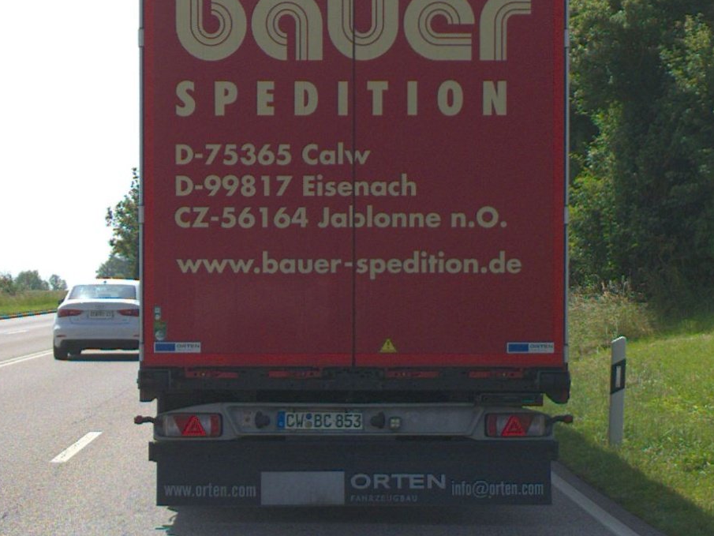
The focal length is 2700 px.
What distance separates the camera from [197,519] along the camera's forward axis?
640 inches

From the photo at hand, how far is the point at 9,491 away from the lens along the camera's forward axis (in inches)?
722

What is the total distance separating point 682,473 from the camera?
19721mm

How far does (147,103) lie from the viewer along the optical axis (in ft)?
51.0

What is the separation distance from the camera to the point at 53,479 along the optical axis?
63.2 feet

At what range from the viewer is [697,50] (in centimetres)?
4592

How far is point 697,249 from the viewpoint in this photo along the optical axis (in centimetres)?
4433

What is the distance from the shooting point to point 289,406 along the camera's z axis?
17.7 metres
